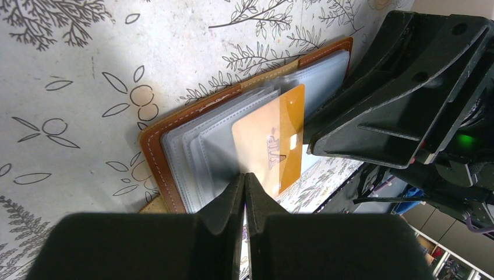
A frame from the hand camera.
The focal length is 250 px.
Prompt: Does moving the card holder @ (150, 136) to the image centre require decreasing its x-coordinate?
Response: no

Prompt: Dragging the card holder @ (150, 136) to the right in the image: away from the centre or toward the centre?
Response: toward the centre

